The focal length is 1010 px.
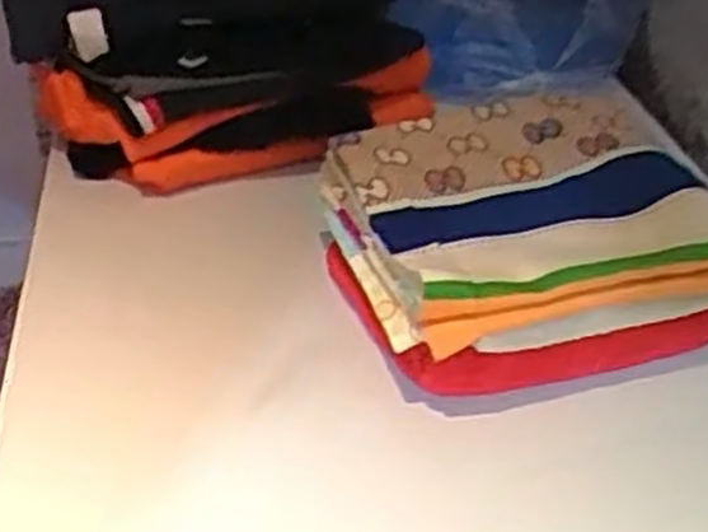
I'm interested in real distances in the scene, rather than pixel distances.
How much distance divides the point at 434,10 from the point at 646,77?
25.9cm

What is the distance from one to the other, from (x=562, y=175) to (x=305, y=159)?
0.220 m

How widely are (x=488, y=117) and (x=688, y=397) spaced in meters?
0.233

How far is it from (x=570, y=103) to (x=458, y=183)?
0.424 feet

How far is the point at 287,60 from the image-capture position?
804 millimetres

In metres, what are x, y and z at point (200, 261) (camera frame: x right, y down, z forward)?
(-0.119, -0.003, 0.781)

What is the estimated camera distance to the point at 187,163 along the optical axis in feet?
2.545

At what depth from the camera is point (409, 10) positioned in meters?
0.941

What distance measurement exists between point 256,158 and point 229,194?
3.6 centimetres

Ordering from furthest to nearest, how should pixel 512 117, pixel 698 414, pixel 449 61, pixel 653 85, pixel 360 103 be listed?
pixel 653 85 → pixel 449 61 → pixel 360 103 → pixel 512 117 → pixel 698 414

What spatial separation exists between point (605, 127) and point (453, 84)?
0.283 meters

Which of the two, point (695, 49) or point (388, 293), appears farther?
point (695, 49)

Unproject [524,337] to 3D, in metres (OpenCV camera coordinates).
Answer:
(0.096, 0.040, 0.565)

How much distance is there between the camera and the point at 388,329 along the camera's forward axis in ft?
1.871

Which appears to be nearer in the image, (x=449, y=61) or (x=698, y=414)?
(x=698, y=414)

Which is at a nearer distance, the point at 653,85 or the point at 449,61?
the point at 449,61

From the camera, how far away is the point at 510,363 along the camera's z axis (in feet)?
1.886

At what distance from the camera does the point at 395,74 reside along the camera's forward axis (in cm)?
85.4

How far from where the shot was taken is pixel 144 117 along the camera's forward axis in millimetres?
745

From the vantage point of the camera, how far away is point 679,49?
1009 mm

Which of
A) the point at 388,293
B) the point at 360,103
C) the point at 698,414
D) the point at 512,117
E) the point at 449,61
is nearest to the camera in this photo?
the point at 388,293

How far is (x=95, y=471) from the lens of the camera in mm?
735

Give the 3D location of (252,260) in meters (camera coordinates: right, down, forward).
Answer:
(-0.078, -0.004, 0.777)
